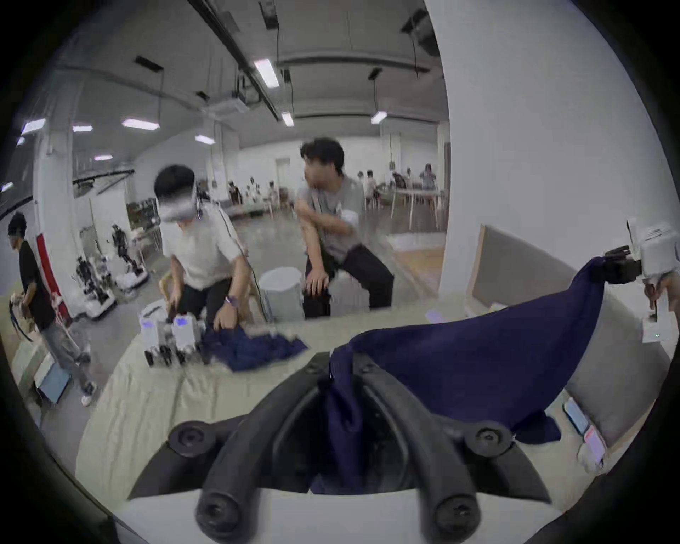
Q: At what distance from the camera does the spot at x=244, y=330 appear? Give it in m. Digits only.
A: 0.84
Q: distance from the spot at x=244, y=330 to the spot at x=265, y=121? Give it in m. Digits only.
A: 7.97
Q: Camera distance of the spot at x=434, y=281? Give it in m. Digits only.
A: 2.04
